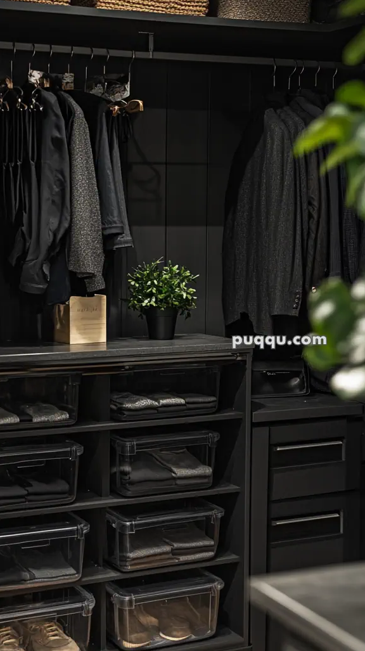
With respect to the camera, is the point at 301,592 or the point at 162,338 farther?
the point at 162,338

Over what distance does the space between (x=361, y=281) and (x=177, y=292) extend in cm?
208

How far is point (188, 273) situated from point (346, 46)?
1.01 m

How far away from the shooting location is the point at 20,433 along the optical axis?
111 inches

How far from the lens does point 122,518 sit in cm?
308

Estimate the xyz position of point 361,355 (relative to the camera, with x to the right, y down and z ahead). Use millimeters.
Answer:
(194, 33, 1038)

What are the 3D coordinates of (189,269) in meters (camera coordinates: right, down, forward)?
(0.03, -0.21, 3.54)

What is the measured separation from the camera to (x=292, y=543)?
3.26m

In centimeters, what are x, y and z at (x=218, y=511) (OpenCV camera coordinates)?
(12, 62, 320)

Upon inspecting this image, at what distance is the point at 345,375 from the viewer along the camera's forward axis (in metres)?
1.05

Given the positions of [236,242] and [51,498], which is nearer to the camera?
[51,498]

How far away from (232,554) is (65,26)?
5.95ft

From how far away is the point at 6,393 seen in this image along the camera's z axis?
2.90m

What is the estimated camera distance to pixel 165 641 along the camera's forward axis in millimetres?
3122

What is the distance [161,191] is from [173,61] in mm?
463

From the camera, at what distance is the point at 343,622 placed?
1.08 meters

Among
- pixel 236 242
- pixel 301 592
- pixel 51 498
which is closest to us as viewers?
pixel 301 592

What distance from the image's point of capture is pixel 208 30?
10.1 feet

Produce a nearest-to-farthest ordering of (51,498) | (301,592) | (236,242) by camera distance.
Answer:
(301,592) → (51,498) → (236,242)

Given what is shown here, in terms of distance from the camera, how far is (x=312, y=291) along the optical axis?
3371mm

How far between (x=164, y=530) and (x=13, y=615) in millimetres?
586

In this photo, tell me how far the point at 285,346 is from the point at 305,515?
2.03ft
